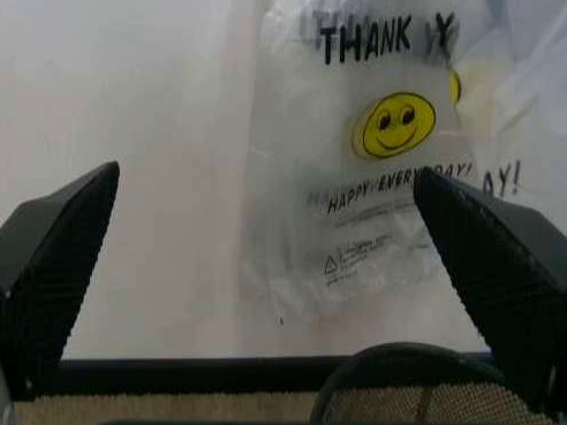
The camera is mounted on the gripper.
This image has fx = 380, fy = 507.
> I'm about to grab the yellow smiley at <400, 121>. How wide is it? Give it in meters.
approximately 0.066m
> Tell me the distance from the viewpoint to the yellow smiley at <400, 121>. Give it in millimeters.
approximately 469mm
